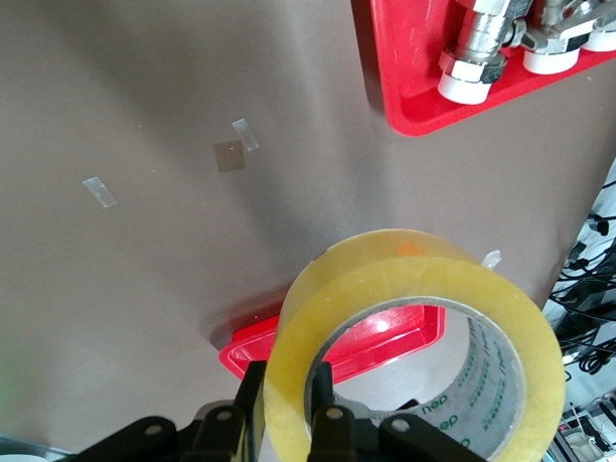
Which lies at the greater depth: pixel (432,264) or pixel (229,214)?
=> pixel (229,214)
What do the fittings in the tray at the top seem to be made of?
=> They seem to be mostly shiny metal, with white ends.
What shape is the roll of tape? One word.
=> Round
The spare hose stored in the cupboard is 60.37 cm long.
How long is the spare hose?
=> The spare hose is 60.37 cm long.
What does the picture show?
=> A black gripper is at a large roll of yellowish tape above a grey-brown surface, with red trays, metal fittings and some dark cables around it.
